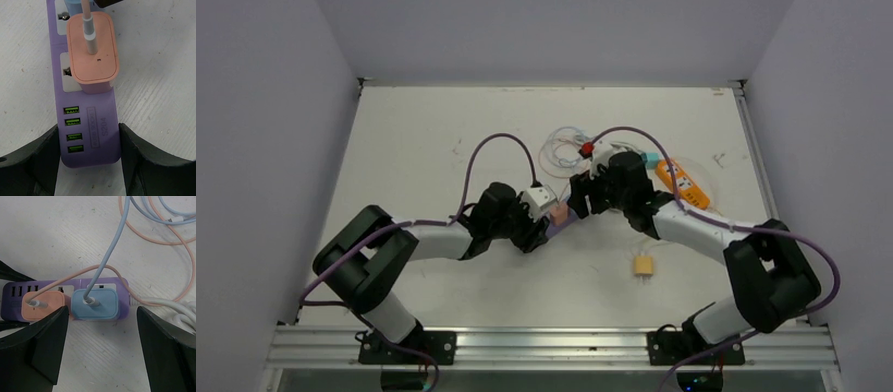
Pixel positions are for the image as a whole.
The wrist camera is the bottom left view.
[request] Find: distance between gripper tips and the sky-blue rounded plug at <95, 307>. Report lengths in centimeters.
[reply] ~0.9 centimetres
